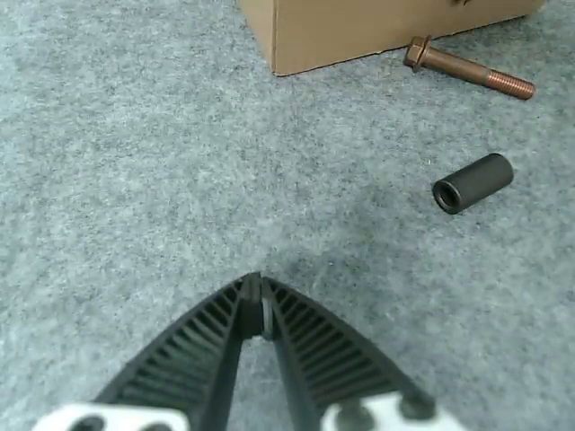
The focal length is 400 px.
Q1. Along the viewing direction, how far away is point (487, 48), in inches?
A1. Point (487, 48) sits about 10.0 in away.

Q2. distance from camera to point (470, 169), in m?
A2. Roughly 0.195 m.

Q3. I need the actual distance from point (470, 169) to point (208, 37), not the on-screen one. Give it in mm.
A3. Roughly 168 mm.

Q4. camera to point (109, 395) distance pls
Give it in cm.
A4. 7.8 cm.

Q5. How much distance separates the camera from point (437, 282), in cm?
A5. Maybe 18.4 cm.

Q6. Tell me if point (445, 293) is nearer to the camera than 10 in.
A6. yes

